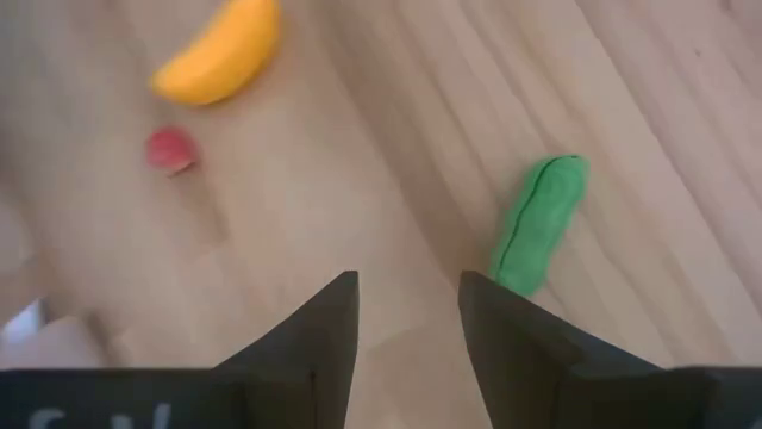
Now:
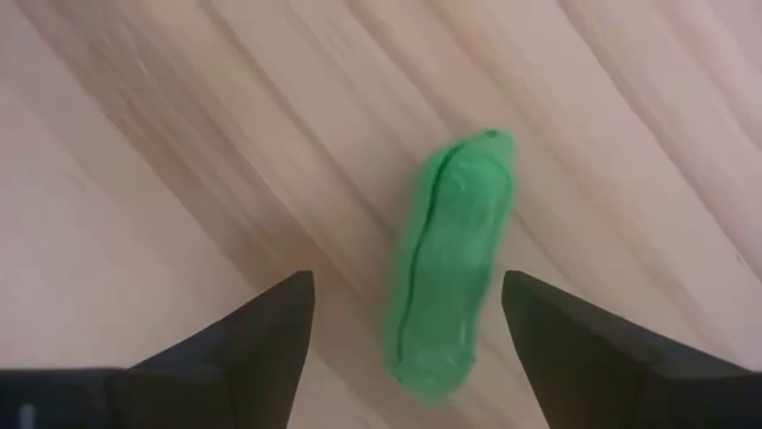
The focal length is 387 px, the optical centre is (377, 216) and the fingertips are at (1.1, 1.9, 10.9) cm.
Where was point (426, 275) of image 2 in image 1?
[524, 228]
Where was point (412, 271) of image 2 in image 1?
[516, 225]
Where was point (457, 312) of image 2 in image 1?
[539, 252]
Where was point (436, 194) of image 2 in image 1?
[537, 185]
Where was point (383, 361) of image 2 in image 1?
[488, 266]
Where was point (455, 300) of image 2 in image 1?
[539, 244]
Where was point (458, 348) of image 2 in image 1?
[537, 271]
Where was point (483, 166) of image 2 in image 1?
[568, 174]
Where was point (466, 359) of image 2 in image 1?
[540, 278]
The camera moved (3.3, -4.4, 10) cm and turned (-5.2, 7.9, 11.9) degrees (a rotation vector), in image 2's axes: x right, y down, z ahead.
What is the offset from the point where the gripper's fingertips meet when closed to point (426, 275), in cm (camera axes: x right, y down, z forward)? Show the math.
In image 1: (524, 228)
Lens distortion: small
With the camera's turn undone = (524, 228) rotated by (5.2, -7.9, -11.9) degrees = (462, 169)
Disparity in y = 169 - 275 = -106 px
Pixels from centre = 169 - 216 = -47 px
Depth = (focal length * move down - pixels from centre * move ahead) / disparity = (387 * (-4.4) - (-47) * 10) / (-106) = (-1702.8 - (-470)) / (-106) = -1232.8 / (-106) = 11.6 cm
Right of the camera = (x - centre x) * depth / focal length = (426 - 377) * 11.6 / 387 = 1.5 cm
Down from the camera = (y - centre y) * depth / focal length = (275 - 216) * 11.6 / 387 = 1.8 cm
Offset = (right, down, depth) - fingertips = (1.5, 1.8, 11.6) - (1.1, 1.9, 10.9) = (0.4, -0.1, 0.7) cm
If I closed now, would that point be between the fingertips? maybe
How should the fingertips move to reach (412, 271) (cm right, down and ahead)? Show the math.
In image 1: (516, 225)
Lens distortion: small
With the camera's turn undone = (516, 225) rotated by (5.2, -7.9, -11.9) degrees = (454, 168)
Disparity in y = 168 - 271 = -103 px
Pixels from centre = 168 - 216 = -48 px
Depth = (focal length * move down - pixels from centre * move ahead) / disparity = (387 * (-4.4) - (-48) * 10) / (-103) = (-1702.8 - (-480)) / (-103) = -1222.8 / (-103) = 11.9 cm
Right of the camera = (x - centre x) * depth / focal length = (412 - 377) * 11.9 / 387 = 1.1 cm
Down from the camera = (y - centre y) * depth / focal length = (271 - 216) * 11.9 / 387 = 1.7 cm
Offset = (right, down, depth) - fingertips = (1.1, 1.7, 11.9) - (1.1, 1.9, 10.9) = (0.0, -0.2, 1.0) cm
If I closed now, would that point be between the fingertips? maybe
